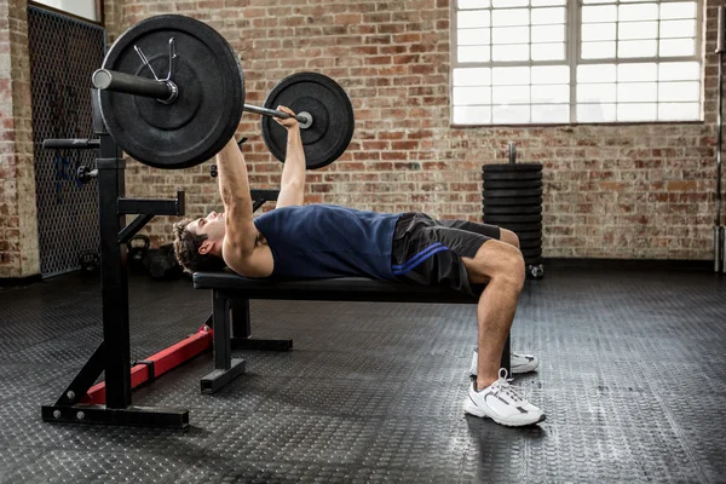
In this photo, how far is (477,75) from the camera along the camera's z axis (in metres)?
5.68

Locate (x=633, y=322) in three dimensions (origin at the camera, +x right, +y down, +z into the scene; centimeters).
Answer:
(130, 39, 367)

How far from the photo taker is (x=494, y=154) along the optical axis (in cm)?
561

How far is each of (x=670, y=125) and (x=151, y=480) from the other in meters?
4.64

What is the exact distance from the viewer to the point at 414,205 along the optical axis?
5750 mm

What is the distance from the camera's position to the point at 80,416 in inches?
91.2

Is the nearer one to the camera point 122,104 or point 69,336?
point 122,104

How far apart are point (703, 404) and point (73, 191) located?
4710 millimetres

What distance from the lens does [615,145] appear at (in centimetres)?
547

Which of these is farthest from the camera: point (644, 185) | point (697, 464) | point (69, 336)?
point (644, 185)

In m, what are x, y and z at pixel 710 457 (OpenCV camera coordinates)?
(0.89, 0.55, 1.95)

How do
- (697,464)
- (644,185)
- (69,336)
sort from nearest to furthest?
(697,464), (69,336), (644,185)

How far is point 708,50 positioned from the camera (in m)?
5.26

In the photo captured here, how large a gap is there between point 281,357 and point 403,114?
305 centimetres

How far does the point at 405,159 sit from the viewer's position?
5.74 m

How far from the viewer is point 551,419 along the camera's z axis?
2.28 metres

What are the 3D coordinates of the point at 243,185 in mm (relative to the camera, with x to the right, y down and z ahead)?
(-343, -162, 2195)

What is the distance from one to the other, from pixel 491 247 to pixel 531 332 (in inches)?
52.2

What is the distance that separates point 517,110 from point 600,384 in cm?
335

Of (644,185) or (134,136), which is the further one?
(644,185)

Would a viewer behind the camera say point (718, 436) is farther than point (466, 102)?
No

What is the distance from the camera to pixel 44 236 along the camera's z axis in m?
5.41

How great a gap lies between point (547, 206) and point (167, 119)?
156 inches
